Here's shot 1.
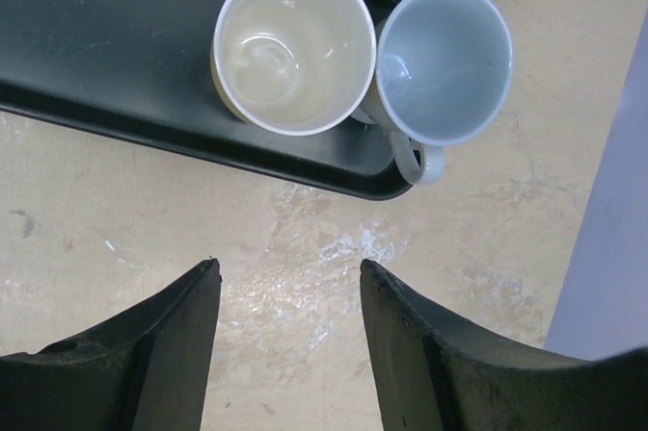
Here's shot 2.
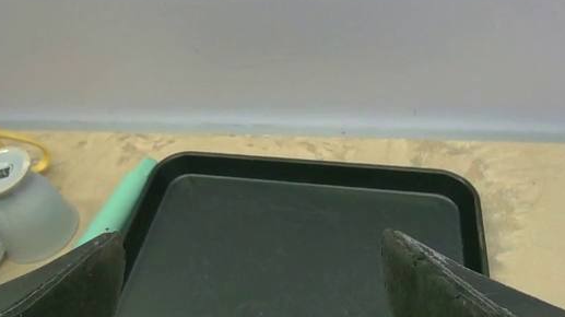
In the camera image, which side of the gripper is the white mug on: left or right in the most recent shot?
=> left
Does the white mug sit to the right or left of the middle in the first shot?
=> right
